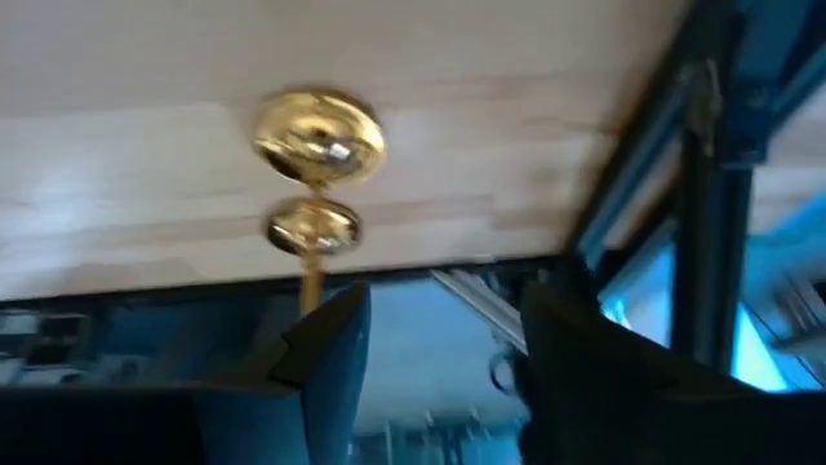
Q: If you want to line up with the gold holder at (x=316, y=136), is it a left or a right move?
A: Left
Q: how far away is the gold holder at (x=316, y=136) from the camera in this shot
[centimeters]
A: About 21.5 cm
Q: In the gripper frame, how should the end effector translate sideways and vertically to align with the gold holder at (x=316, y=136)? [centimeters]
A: 6.0 cm to the left, then 2.5 cm up
